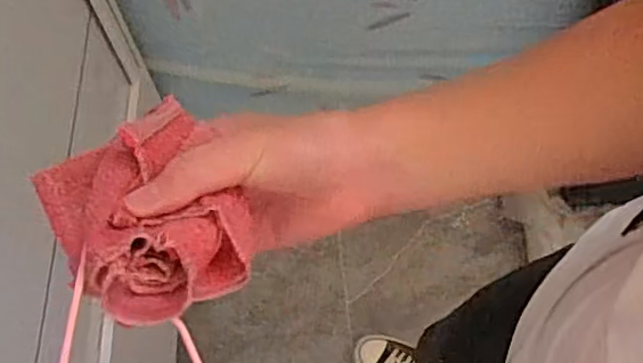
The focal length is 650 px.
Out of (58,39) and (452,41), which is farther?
(452,41)

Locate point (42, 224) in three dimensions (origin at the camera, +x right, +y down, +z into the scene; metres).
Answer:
(-0.485, 0.074, 1.139)

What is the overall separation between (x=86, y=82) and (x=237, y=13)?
1.004ft

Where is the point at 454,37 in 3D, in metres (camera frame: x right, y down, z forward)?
(0.268, -0.291, 1.319)

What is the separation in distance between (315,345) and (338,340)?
0.168 ft

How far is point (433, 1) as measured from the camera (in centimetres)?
122.7

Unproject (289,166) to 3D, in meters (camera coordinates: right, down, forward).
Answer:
(-0.018, -0.008, 0.355)

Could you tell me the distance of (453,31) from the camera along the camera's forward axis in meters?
1.30

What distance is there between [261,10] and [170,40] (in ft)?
0.61

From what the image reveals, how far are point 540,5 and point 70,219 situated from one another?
1114mm

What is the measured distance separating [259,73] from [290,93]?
0.284ft

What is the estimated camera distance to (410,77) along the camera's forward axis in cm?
140.6

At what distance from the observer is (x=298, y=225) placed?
1.276 feet

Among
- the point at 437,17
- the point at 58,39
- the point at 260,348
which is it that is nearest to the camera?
the point at 58,39

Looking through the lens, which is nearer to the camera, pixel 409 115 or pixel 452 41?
pixel 409 115

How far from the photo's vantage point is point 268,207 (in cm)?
40.3

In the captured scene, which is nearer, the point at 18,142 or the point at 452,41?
the point at 18,142

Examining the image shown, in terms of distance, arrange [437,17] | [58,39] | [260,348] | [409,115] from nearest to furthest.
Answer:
[409,115], [58,39], [437,17], [260,348]

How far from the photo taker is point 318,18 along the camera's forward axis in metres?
1.25

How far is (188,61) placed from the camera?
130.1 centimetres

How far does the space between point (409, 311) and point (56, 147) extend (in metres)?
0.81

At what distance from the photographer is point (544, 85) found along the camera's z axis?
394 millimetres

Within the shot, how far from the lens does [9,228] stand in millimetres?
1111
